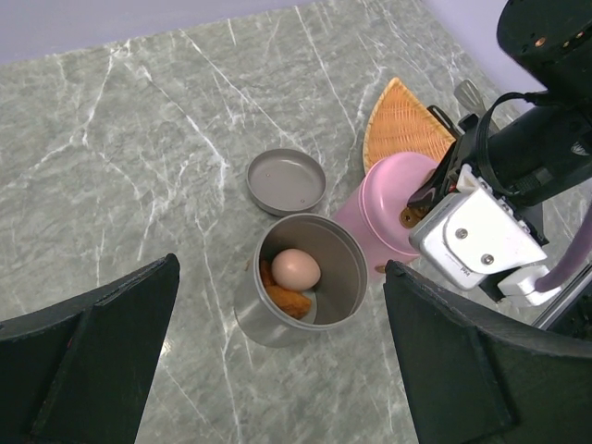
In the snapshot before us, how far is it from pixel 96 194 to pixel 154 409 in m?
0.262

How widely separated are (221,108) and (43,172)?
0.254 meters

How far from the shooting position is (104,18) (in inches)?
20.41

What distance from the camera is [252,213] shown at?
498mm

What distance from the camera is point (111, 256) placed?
1.393 feet

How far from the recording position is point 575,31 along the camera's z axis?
14.7cm

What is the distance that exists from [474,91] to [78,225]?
2.436 feet

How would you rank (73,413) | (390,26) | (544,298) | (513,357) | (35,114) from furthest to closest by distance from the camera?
(390,26) > (35,114) > (544,298) > (73,413) > (513,357)

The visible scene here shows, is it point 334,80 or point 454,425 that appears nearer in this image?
point 454,425

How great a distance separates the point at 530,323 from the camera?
0.549 meters

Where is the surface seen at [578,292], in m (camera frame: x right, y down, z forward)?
(0.476, 0.115, 0.600)

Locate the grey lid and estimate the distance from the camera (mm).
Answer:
[287,179], 524 mm

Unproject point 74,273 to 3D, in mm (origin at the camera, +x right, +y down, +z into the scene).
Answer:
(-249, 55, 406)

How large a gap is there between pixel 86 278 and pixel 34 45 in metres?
0.343

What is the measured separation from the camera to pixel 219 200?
492 mm

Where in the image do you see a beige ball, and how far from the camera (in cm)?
[296,269], 39.8 cm

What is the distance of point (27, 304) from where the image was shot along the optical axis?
1.253ft

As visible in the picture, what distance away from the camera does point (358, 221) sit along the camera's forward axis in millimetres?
385

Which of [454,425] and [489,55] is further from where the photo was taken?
[489,55]
